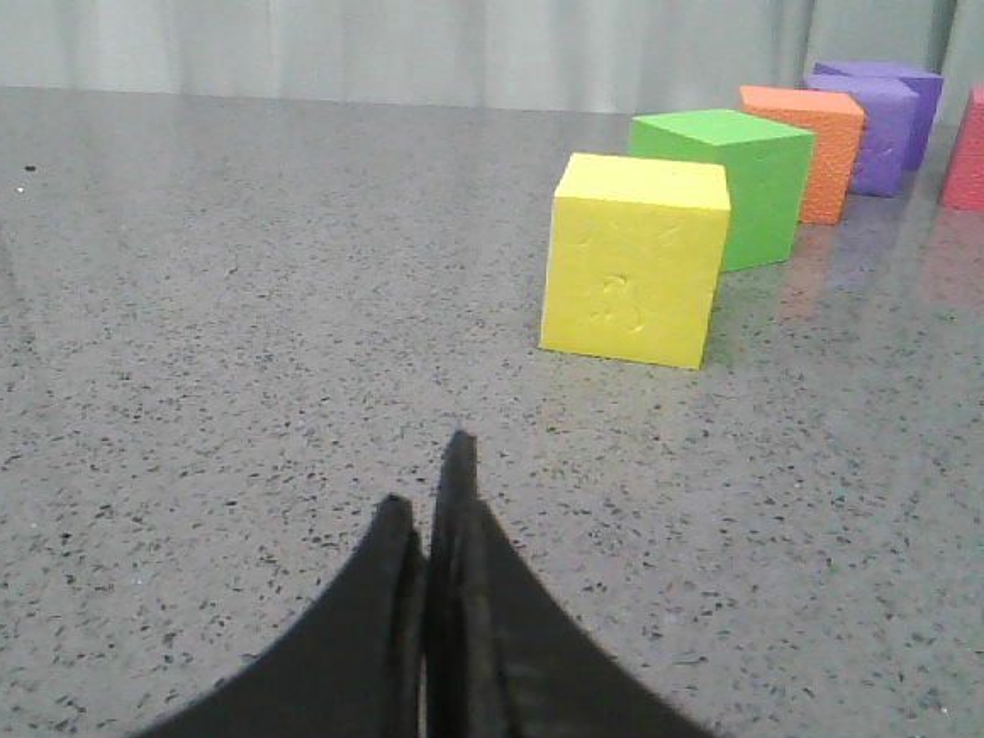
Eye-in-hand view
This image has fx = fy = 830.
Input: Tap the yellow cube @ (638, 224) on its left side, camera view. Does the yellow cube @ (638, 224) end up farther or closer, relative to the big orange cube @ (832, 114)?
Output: closer
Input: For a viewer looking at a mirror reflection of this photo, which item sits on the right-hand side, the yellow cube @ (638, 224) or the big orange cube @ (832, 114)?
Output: the yellow cube
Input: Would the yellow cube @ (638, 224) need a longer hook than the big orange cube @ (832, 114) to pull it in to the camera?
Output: no
